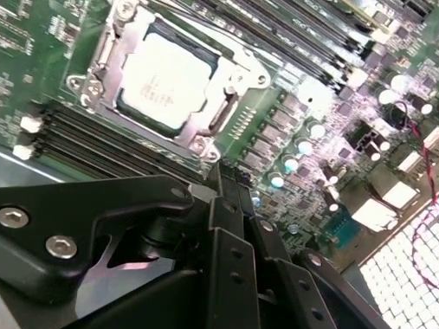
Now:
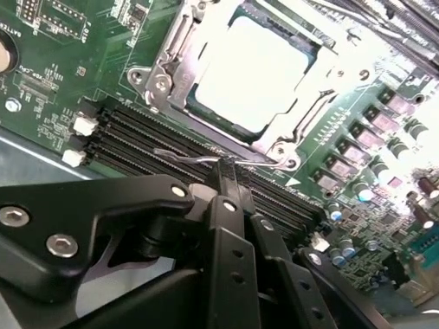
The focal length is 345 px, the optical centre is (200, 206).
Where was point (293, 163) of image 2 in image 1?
[214, 155]
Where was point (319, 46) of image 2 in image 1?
[219, 56]
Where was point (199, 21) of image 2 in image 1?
[120, 37]
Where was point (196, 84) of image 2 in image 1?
[122, 88]
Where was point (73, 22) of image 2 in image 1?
[19, 38]
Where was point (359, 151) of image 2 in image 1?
[267, 143]
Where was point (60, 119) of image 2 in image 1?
[13, 119]
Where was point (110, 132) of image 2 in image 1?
[55, 130]
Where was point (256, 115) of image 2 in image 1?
[174, 114]
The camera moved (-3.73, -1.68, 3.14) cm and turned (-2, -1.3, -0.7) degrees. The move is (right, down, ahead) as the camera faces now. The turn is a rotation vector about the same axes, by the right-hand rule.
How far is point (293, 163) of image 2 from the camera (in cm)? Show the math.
In image 1: (214, 155)
Lens distortion: small
Corrected for the turn = (214, 155) rotated by (2, 1.3, 0.7) degrees = (223, 143)
Parallax in x = 223 - 293 = -70 px
Pixels from centre = 223 - 200 = 23 px
Depth = (focal length × move right - pixels from centre × move ahead) / parallax = (345 × (-3.73) - 23 × 3.14) / (-70) = (-1286.85 - 72.22) / (-70) = -1359.07 / (-70) = 19.4 cm
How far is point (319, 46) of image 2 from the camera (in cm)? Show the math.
In image 1: (219, 56)
Lens distortion: small
Corrected for the turn = (219, 56) rotated by (2, 1.3, 0.7) degrees = (229, 41)
Parallax in x = 229 - 319 = -90 px
Pixels from centre = 229 - 200 = 29 px
Depth = (focal length × move right - pixels from centre × move ahead) / parallax = (345 × (-3.73) - 29 × 3.14) / (-90) = (-1286.85 - 91.06) / (-90) = -1377.91 / (-90) = 15.3 cm
